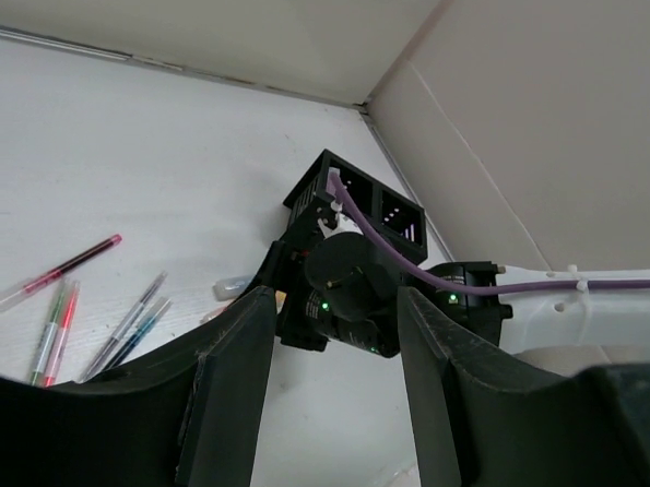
### how far the teal pen near column 55, row 311 from gripper fingers
Use centimeters. Leave out the unit.
38.5

